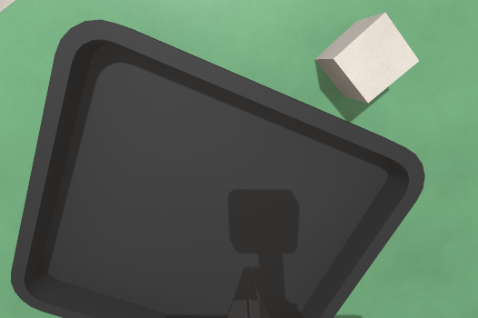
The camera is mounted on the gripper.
Input: Please estimate how far the cube lies ahead of the gripper tips along its pointing axis.
[A] 0.7 inches
[B] 1.8 inches
[C] 0.5 inches
[D] 1.2 inches
Output: [B]
Input: does the gripper's pointing line pass within 2 inches of the cube
[A] No
[B] Yes
Output: [A]
Input: Tell me whether the jaws would still fall short of the tray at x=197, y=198 once pushed 5 inches along their axis.
[A] Yes
[B] No
Output: [B]
